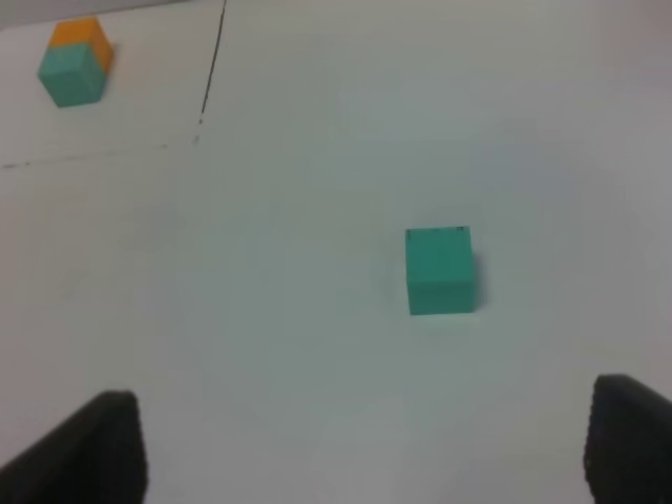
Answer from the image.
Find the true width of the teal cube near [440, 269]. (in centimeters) 4.2
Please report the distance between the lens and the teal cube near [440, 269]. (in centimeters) 38.2
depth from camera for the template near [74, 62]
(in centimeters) 56.2
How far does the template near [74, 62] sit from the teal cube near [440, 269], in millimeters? 384
